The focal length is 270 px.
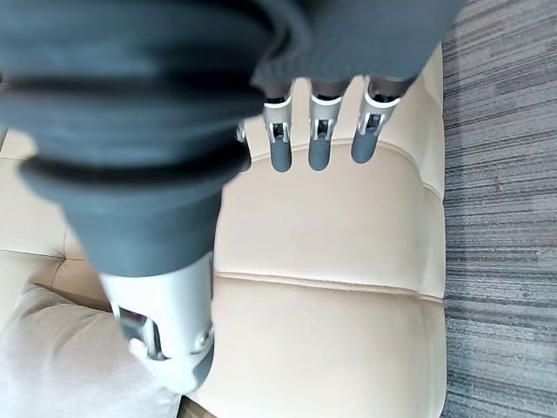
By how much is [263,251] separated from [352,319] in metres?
0.16

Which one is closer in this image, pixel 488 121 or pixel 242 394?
pixel 242 394

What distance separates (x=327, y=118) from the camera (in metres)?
0.14

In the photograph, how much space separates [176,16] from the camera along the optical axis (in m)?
0.04

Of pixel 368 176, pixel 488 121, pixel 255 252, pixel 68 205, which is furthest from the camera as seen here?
pixel 488 121

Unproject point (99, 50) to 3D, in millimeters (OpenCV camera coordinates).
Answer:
(-25, -26, 41)

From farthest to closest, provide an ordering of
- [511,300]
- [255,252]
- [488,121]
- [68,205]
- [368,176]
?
[488,121] → [511,300] → [255,252] → [368,176] → [68,205]

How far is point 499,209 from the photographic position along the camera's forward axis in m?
0.58

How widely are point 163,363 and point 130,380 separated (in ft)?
1.31

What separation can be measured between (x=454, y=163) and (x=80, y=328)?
0.84 m

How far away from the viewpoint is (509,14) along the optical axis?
25.48 inches

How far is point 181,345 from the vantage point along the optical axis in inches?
3.44

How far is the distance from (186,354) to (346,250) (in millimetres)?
296

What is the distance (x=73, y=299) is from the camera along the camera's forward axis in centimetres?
61.4

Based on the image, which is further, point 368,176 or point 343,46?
point 368,176

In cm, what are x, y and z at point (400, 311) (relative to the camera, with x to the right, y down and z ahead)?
(16.2, 10.5, 33.1)

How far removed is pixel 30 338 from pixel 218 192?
0.60 meters

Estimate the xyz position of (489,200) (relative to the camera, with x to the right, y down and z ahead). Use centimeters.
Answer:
(47.8, -4.9, 59.1)

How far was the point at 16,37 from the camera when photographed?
3.8 centimetres

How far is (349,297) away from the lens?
1.111 ft

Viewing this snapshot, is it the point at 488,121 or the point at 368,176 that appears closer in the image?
the point at 368,176

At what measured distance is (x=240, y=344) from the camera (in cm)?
40.7

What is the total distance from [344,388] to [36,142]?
0.35 meters
